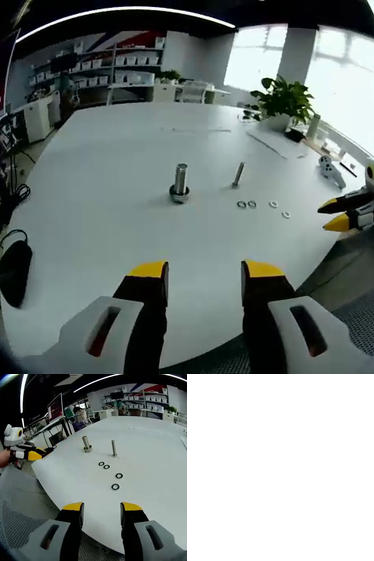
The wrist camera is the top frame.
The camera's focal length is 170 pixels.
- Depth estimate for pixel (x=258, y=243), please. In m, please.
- 0.237m.
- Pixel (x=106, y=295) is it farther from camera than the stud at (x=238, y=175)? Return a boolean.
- False
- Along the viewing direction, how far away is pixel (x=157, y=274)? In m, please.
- 0.086m.
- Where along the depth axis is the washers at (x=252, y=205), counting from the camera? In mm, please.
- 310mm.
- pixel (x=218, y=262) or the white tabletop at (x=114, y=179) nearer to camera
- Pixel (x=218, y=262).
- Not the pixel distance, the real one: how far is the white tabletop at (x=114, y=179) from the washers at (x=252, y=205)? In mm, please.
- 286mm.
